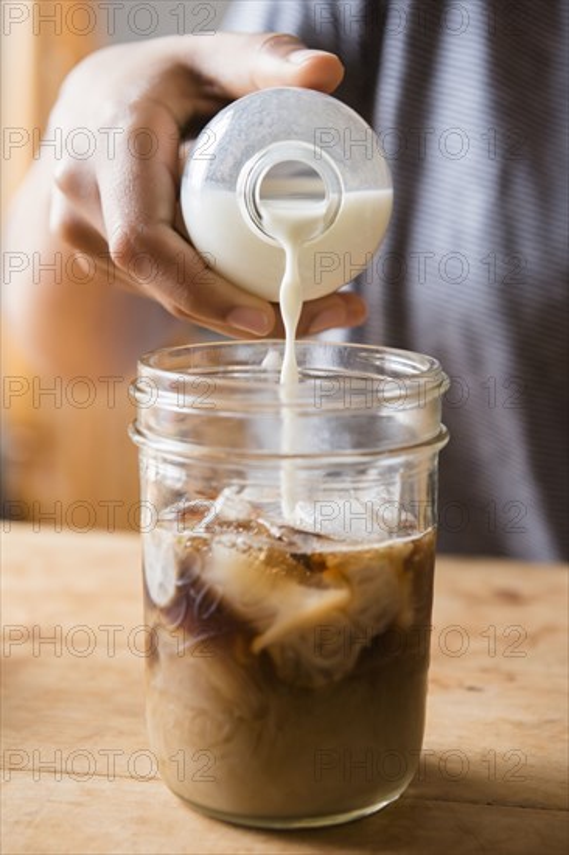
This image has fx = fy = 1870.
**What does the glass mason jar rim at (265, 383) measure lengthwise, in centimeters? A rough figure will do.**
9 cm.

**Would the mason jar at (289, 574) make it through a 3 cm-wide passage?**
No.

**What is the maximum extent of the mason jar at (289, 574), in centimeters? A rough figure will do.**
13 cm.

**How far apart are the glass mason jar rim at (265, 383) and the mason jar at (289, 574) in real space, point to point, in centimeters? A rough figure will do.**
7 cm.

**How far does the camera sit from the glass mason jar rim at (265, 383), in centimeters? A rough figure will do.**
53 cm.

